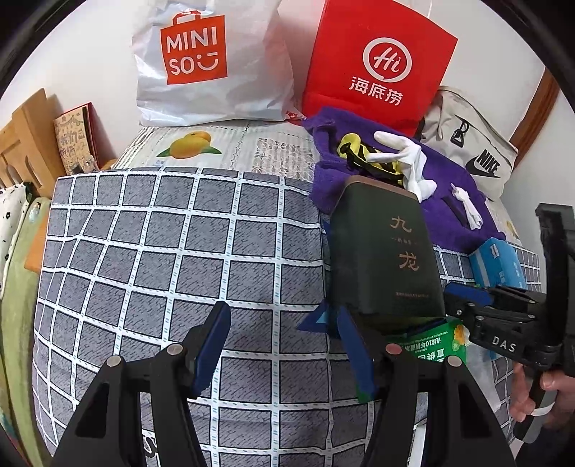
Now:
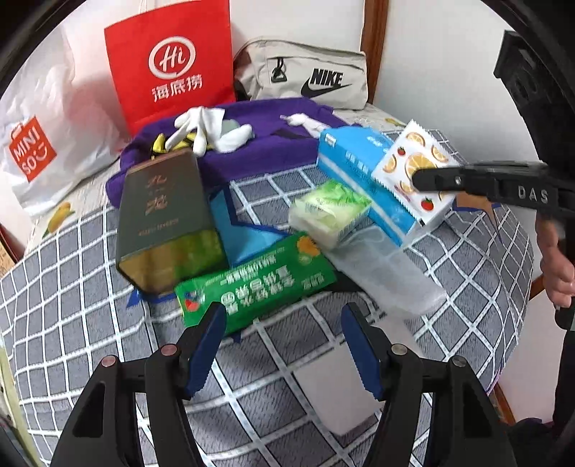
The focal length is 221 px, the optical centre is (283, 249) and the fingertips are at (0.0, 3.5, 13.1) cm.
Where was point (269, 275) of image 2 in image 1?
[432, 353]
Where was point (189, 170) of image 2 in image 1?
[422, 227]
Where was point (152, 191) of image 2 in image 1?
[400, 239]
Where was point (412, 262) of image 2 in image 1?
[492, 371]
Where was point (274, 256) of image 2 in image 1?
[440, 338]
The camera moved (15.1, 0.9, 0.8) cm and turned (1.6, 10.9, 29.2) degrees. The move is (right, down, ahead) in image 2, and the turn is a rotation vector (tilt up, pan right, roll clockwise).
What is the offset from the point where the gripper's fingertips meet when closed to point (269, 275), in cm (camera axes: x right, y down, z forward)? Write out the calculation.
Same point in image 1: (432, 353)
Lens distortion: too large to triangulate
Estimated depth ≈ 17.1 cm
Right of the camera = (x - centre x) * depth / focal length = (269 - 283) * 17.1 / 221 = -1.1 cm
Down from the camera = (y - centre y) * depth / focal length = (275 - 249) * 17.1 / 221 = 2.0 cm
From the fingertips = (right, down, depth) - fingertips = (-1.1, 2.0, 17.1) - (0.0, 3.5, 13.1) = (-1.1, -1.5, 4.0) cm
Between the fingers? no
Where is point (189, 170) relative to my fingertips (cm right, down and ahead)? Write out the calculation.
Same point in image 1: (422, 227)
Lens distortion: too large to triangulate
Estimated depth ≈ 17.0 cm
Right of the camera ≈ -8.1 cm
Down from the camera ≈ -6.8 cm
From the fingertips = (right, down, depth) - fingertips = (-8.1, -6.8, 17.0) - (0.0, 3.5, 13.1) = (-8.1, -10.3, 3.9) cm
Between the fingers? no
